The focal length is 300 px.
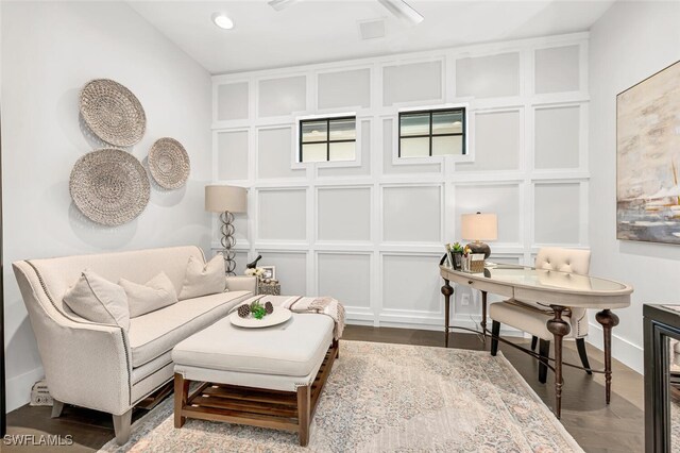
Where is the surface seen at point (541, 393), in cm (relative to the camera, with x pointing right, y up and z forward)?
(138, -115, 203)

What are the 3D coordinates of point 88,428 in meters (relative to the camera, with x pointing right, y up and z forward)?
(-1.42, -1.14, 1.67)

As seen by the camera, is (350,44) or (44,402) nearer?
(44,402)

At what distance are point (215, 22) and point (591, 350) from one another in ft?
15.5

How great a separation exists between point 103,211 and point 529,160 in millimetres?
4011

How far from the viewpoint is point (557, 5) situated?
8.61 ft

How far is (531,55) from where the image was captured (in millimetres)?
3070

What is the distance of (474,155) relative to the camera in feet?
10.4

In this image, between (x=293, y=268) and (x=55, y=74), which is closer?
(x=55, y=74)

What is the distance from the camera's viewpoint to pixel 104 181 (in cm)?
244

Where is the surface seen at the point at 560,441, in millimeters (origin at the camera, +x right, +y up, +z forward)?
(1168, -1140, 1565)

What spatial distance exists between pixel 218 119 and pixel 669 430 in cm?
450

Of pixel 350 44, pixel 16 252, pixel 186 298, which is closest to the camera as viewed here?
pixel 16 252

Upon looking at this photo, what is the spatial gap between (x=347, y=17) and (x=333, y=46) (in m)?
0.48

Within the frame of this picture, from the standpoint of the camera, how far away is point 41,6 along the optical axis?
2.05 meters

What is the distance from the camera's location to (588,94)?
116 inches

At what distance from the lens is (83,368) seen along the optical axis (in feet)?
5.21

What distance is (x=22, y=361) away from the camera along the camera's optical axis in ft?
6.33

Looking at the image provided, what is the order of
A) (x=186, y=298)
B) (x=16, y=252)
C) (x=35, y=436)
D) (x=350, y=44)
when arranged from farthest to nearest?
(x=350, y=44) → (x=186, y=298) → (x=16, y=252) → (x=35, y=436)

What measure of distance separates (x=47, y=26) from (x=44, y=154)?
91 centimetres

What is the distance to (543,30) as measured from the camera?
2.95m

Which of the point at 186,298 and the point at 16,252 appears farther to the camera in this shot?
the point at 186,298

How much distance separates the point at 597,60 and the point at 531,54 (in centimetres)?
57
